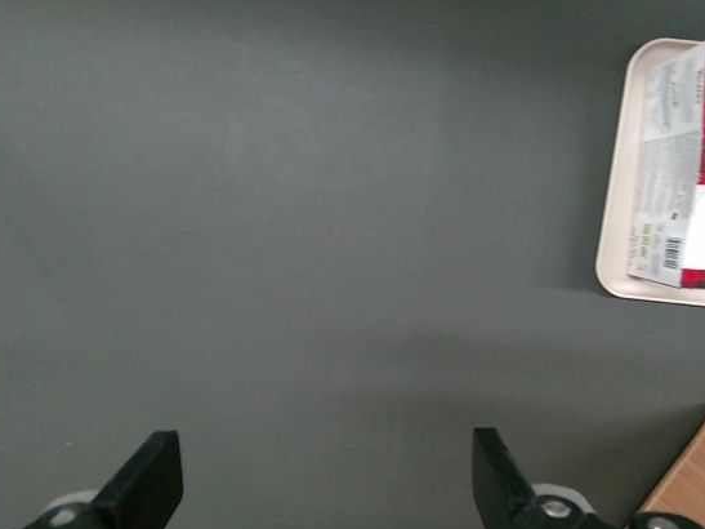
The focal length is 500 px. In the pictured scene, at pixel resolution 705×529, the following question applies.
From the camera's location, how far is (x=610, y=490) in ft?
1.83

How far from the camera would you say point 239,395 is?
1.852 feet

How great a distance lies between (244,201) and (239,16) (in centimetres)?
18.9

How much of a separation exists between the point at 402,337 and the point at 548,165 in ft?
0.78

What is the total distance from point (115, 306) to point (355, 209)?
11.36 inches

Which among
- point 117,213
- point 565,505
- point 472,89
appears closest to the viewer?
point 565,505

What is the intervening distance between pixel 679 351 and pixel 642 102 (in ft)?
0.88

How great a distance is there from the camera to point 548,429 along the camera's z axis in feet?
1.81

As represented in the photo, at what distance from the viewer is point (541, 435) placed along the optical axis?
554mm

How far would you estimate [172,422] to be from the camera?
1.878ft

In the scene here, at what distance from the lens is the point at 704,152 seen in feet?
1.38

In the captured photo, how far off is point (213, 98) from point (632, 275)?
1.576 ft

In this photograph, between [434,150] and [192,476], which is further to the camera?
[192,476]

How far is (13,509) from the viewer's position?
596 millimetres

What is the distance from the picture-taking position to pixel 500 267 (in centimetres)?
53.4

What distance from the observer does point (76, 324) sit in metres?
0.56

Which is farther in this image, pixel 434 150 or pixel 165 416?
pixel 165 416

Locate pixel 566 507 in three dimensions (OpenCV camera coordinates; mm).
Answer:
(44, 50, 101)

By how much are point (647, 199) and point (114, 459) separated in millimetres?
654

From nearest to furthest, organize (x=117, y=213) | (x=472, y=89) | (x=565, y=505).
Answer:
(x=565, y=505) < (x=472, y=89) < (x=117, y=213)

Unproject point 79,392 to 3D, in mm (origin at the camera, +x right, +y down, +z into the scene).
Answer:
(-315, 148, 574)

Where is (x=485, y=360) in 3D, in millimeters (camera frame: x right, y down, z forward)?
(146, 106, 547)
